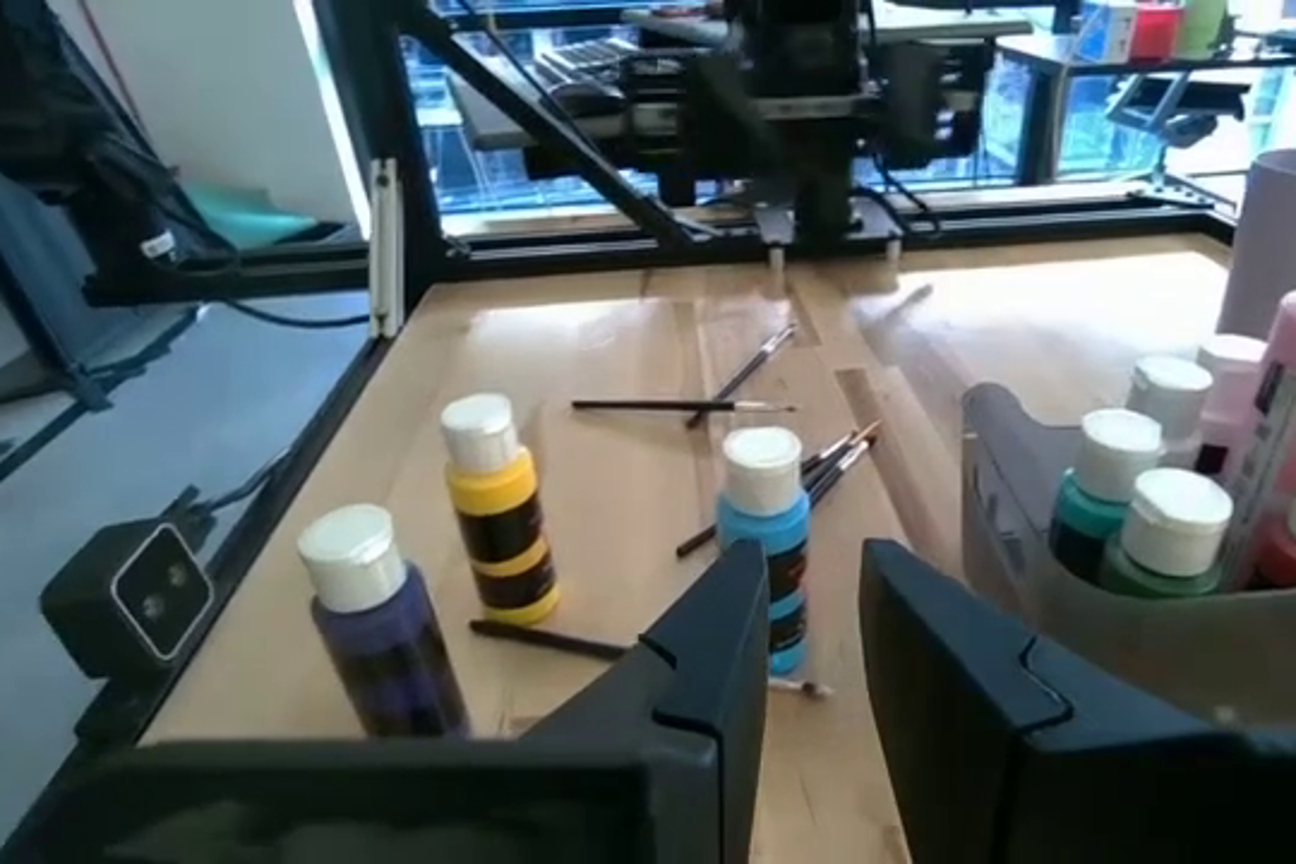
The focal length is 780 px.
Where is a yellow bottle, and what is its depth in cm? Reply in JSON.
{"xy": [490, 471], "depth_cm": 29.5}
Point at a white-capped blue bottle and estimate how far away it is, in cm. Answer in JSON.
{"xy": [764, 502], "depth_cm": 26.6}
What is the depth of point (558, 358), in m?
0.552
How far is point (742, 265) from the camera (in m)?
0.702
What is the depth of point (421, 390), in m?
0.519
